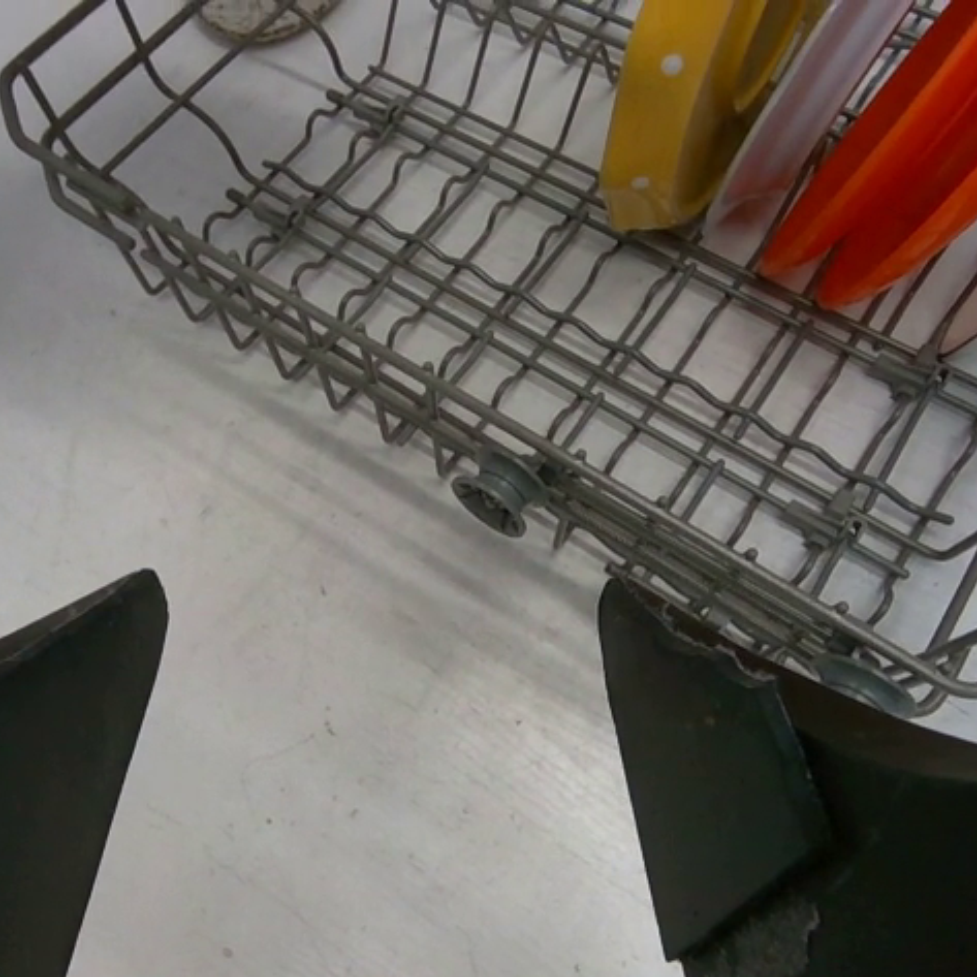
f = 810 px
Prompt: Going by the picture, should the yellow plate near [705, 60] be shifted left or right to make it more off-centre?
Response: Right

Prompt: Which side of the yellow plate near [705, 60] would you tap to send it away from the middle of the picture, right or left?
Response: Left

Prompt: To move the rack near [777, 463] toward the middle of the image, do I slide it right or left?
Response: Left

